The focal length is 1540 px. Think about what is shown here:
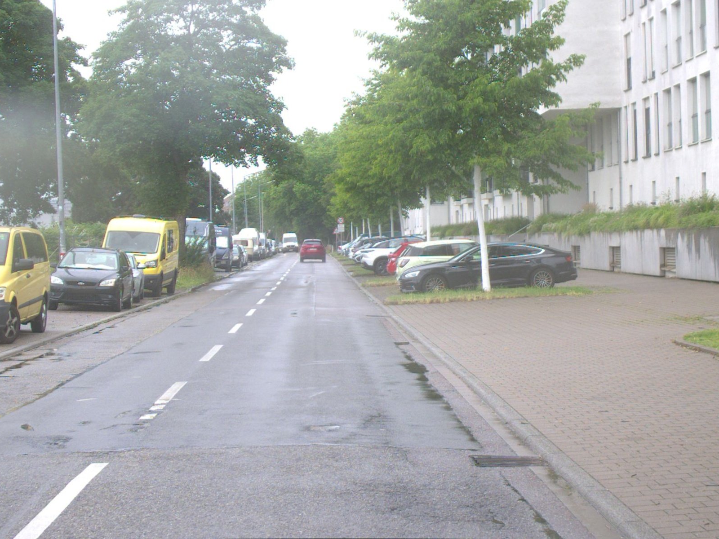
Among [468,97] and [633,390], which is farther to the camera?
[468,97]

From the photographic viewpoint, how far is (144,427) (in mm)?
11799

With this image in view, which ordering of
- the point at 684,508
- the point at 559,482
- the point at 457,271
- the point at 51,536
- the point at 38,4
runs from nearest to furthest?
1. the point at 51,536
2. the point at 684,508
3. the point at 559,482
4. the point at 457,271
5. the point at 38,4

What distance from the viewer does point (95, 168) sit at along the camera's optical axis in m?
78.4

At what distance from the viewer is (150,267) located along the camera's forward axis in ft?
139

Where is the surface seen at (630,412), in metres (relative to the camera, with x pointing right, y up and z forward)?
(2.18, -1.15, 12.44)

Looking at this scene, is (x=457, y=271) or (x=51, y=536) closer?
(x=51, y=536)

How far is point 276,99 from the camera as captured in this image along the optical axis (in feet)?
213

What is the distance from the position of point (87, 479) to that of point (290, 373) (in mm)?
7289

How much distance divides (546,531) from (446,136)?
93.2 ft

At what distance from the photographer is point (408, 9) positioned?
3875 centimetres

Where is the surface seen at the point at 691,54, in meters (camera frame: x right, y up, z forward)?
(11.94, 7.68, 55.51)

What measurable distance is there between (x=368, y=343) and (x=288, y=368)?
4.46 meters

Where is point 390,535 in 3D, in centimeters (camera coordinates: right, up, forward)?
(15, -132, 771)

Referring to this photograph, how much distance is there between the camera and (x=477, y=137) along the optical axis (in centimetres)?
3694

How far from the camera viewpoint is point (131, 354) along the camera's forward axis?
19927 millimetres

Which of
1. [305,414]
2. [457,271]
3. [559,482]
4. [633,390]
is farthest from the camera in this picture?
[457,271]

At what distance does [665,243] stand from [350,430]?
35553mm

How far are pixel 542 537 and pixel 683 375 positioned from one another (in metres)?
7.72

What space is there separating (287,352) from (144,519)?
36.7 ft

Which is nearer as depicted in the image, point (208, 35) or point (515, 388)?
point (515, 388)

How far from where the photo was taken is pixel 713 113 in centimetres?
5181

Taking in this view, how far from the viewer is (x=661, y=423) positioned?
11.7 metres
